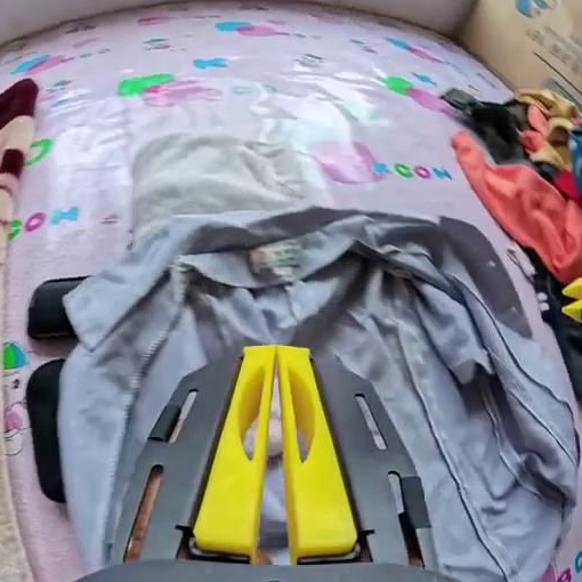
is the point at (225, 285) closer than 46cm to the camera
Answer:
yes
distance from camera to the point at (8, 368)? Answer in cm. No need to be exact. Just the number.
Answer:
30
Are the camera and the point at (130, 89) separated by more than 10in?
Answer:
yes
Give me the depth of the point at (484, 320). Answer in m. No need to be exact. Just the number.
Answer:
0.39
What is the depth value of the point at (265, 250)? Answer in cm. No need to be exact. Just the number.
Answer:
38
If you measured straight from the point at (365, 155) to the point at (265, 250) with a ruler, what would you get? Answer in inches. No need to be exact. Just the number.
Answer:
15
